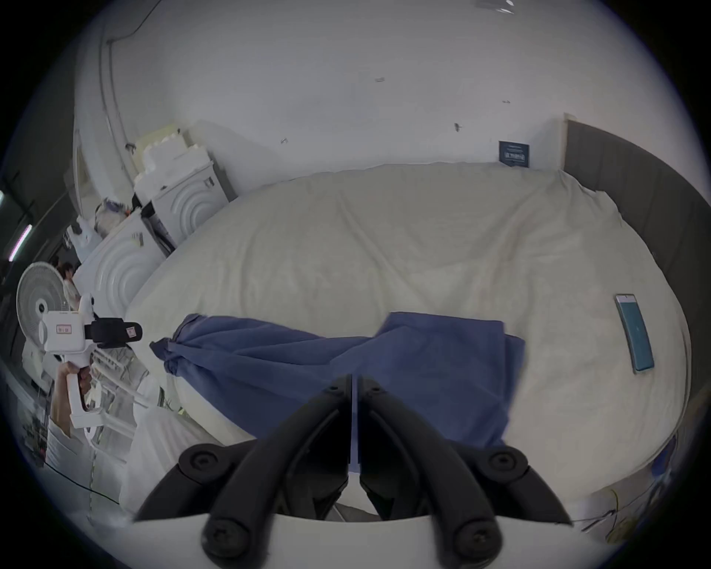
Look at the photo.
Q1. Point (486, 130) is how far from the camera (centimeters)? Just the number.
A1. 72.1

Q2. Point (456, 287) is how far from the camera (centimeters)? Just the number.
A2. 32.0

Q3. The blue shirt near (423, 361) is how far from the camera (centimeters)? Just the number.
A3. 23.3

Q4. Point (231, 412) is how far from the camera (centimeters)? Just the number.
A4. 23.9

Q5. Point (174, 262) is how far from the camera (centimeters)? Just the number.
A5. 73.5

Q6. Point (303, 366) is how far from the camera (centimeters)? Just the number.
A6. 26.4

